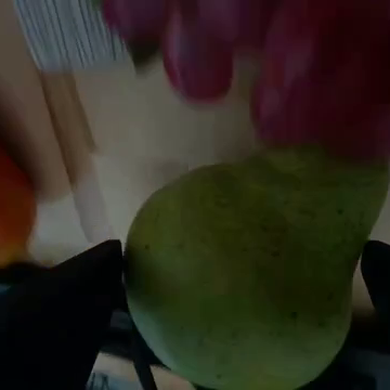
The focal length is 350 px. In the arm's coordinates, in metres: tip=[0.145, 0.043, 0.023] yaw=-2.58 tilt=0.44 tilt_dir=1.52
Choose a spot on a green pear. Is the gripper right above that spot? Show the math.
Green pear: pixel (247, 272)
Going straight down, the gripper lands at: (249, 259)
Offset right in the image ~ 0.002 m
Offset up in the image ~ 0.016 m (as if seen from straight overhead; perspective puts the point's pixel below the landing spot)
Image right, in the arm's axes = (cos(yaw), sin(yaw)) = (cos(-2.58), sin(-2.58)) = (-0.846, -0.533)
Image up, in the arm's axes = (-sin(yaw), cos(yaw)) = (0.533, -0.846)
Move = offset right * image right + offset up * image up = 0.002 * (-0.846, -0.533) + 0.016 * (0.533, -0.846) = (0.007, -0.015) m
Target = tip + move = (0.145, 0.043) + (0.007, -0.015) = (0.152, 0.028) m
Distance to move = sqrt(0.007**2 + (-0.015)**2) = 0.017 m
Lined up (within 0.02 m)? 0.017 < 0.02, so yes
